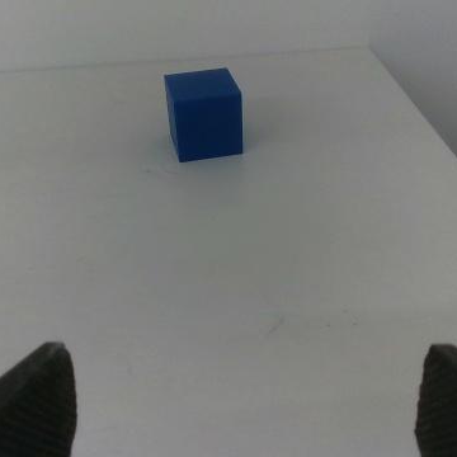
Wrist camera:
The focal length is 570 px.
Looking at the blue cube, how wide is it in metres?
Measured across, the blue cube comes to 0.055m.
